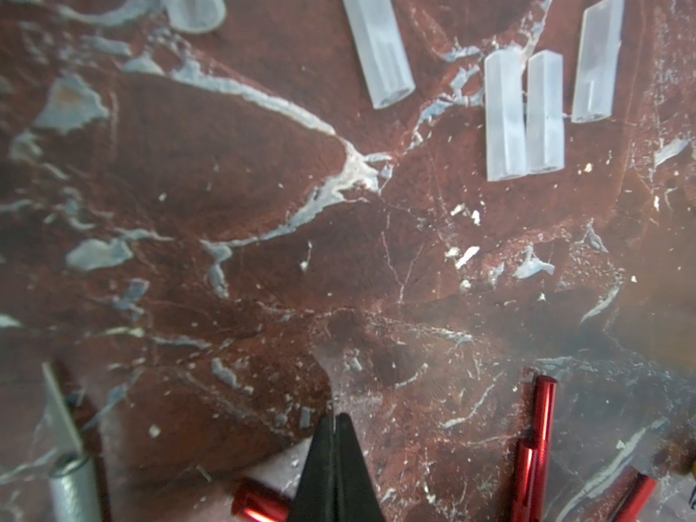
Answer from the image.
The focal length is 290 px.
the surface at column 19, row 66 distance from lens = 5.8 centimeters
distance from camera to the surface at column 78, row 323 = 6.8 centimeters
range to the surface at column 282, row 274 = 8.8 centimeters
